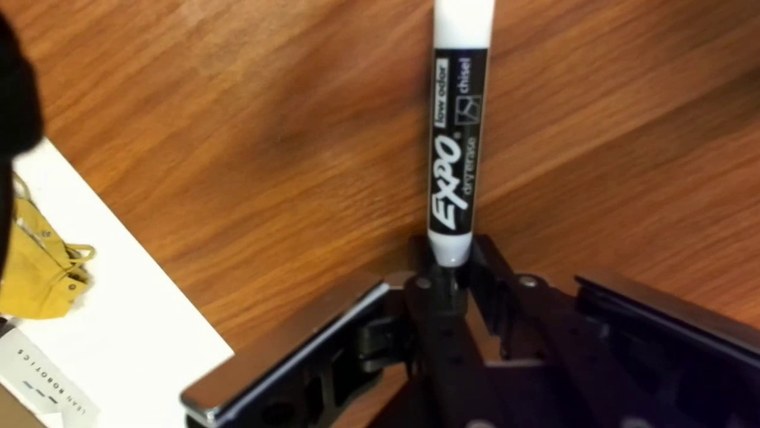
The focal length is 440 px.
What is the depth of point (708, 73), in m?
0.154
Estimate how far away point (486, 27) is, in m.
0.127
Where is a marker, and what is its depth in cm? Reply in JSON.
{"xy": [449, 147], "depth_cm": 13.9}
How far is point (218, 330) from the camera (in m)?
0.201
